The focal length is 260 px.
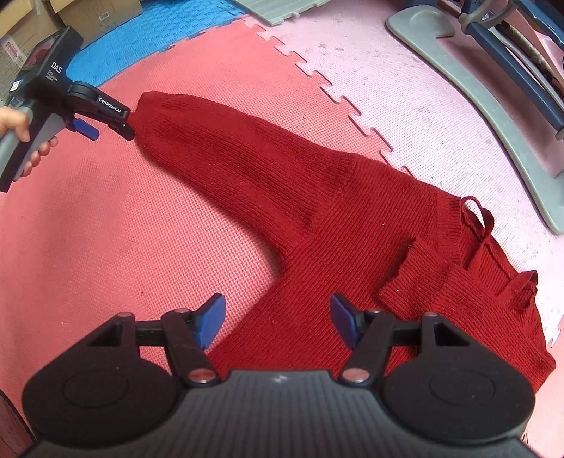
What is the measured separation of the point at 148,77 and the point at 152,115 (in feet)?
0.519

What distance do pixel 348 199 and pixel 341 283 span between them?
0.107m

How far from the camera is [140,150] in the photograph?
36.9 cm

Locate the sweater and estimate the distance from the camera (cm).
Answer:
(352,225), 31.6 cm

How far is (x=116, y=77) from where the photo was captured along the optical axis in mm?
440

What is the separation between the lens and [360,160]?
0.322m

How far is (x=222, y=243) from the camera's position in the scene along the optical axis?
0.324 m

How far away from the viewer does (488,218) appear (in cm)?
29.8

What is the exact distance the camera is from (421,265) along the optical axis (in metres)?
0.287

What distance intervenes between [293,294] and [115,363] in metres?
0.246

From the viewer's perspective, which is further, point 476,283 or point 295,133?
point 295,133

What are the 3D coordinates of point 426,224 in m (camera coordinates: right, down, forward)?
(0.199, -0.013, 0.313)

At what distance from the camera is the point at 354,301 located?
0.961ft

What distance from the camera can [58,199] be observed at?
355 millimetres

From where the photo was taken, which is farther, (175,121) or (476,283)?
(175,121)

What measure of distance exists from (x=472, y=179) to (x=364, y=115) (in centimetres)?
21.4

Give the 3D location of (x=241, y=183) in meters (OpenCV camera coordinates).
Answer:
(-0.049, -0.066, 0.331)
